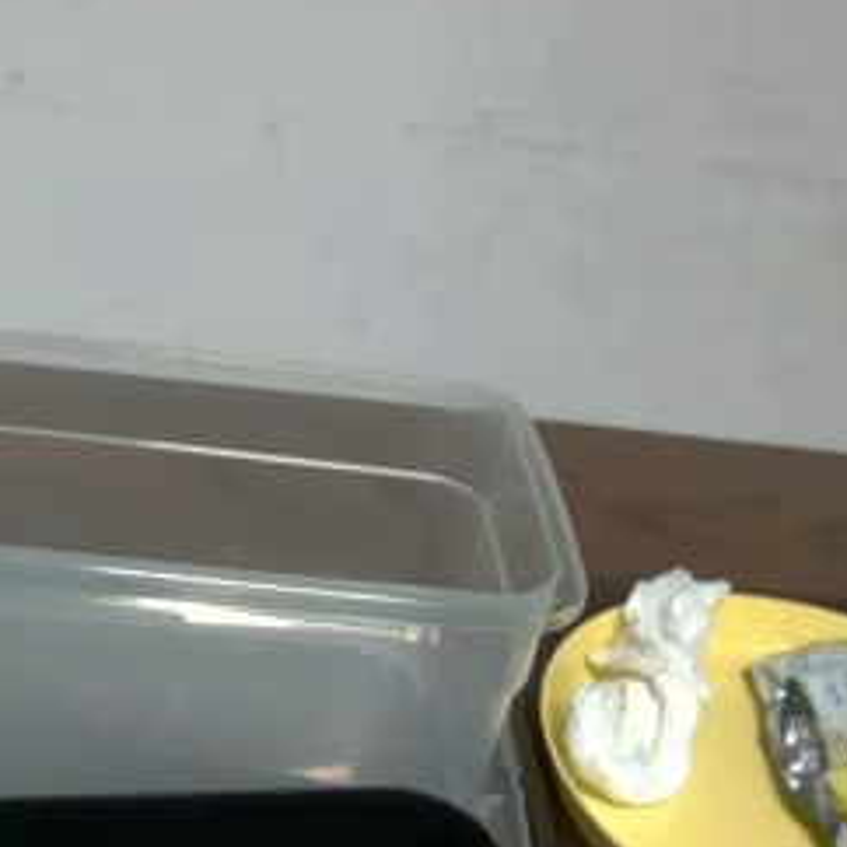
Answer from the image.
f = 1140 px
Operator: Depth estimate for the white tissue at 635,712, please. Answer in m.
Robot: The white tissue at 635,712 sits about 0.365 meters away.
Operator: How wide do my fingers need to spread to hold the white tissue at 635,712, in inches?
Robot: Around 1.4 inches, I'd say.
